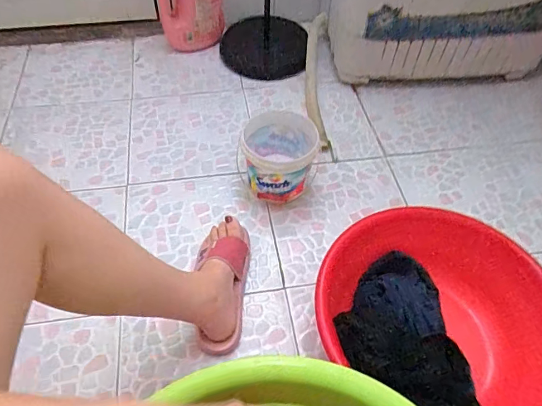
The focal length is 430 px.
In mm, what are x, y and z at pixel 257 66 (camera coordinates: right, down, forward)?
(-36, -372, 1177)

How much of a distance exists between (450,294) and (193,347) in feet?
1.463

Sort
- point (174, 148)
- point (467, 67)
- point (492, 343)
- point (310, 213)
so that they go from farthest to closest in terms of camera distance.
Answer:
point (467, 67) > point (174, 148) > point (310, 213) > point (492, 343)

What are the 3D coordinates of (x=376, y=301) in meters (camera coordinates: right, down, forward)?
(0.171, 0.160, 0.696)

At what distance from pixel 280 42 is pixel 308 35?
83 mm

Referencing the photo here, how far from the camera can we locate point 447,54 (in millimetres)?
1061

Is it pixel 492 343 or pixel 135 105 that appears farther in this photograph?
pixel 135 105

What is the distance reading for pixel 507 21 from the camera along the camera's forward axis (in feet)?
3.246

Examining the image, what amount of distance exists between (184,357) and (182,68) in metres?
0.737

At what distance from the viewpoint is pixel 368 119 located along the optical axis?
1.080m

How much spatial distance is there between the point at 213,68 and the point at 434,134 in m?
0.592

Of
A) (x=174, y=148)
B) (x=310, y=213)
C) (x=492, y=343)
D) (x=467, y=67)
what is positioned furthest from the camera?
(x=467, y=67)

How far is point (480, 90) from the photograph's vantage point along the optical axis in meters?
1.122

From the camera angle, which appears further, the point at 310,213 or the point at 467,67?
the point at 467,67

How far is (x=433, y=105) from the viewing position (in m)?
1.101

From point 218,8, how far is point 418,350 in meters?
0.991

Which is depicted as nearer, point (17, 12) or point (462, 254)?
point (462, 254)

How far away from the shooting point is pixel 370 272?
741 millimetres

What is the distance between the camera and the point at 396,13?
0.957 metres

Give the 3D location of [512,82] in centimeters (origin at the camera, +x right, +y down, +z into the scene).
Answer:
(63.6, -31.7, 113.7)

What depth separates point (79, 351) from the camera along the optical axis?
708mm

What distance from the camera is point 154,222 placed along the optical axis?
0.867 meters

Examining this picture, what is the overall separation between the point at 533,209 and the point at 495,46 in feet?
1.363
